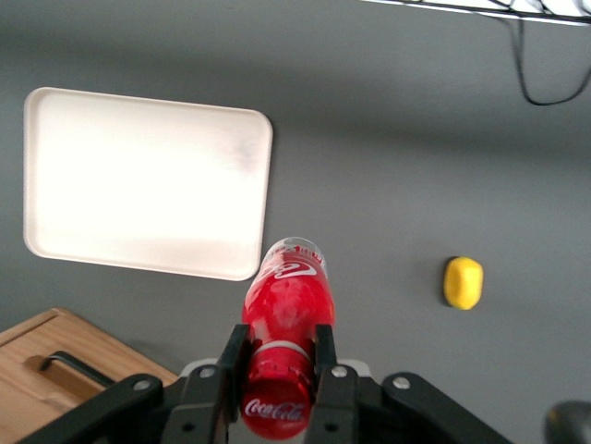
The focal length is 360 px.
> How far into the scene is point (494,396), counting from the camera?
60.5cm
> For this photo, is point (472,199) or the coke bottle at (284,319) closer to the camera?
the coke bottle at (284,319)
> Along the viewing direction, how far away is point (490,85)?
53.4cm
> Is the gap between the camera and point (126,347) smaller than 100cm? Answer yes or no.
yes
